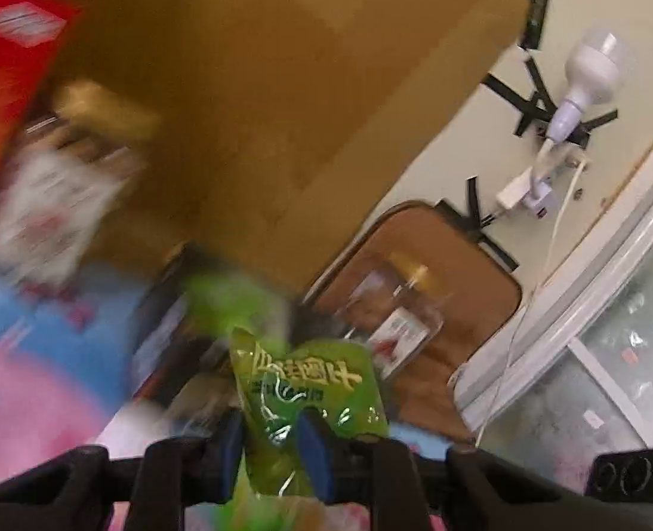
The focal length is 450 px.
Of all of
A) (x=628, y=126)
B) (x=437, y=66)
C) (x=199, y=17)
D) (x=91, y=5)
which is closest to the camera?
(x=91, y=5)

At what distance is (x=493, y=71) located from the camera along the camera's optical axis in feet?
1.61

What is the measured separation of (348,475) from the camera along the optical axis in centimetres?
9.0

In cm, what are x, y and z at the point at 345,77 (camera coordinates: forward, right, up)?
(43.1, 2.4, 19.5)

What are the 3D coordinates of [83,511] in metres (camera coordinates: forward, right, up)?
(0.062, -0.043, -0.044)

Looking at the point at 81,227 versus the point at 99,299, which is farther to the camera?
the point at 99,299

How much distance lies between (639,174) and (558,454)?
52.6cm

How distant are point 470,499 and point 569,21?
0.63m

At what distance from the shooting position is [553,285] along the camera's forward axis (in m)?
0.74

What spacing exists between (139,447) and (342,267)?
36.2 centimetres

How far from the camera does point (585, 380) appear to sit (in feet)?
2.11

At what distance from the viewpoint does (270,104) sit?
16.61 inches

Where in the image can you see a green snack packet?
(304, 389)

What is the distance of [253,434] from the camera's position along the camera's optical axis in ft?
0.47

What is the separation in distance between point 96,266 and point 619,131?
2.625ft

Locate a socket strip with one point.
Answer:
(650, 478)

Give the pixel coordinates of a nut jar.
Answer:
(53, 203)

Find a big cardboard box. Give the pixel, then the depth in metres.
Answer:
(298, 54), 0.401 metres

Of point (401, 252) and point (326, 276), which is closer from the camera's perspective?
point (401, 252)

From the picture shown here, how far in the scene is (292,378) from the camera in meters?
0.16

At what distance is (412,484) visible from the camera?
0.08 m
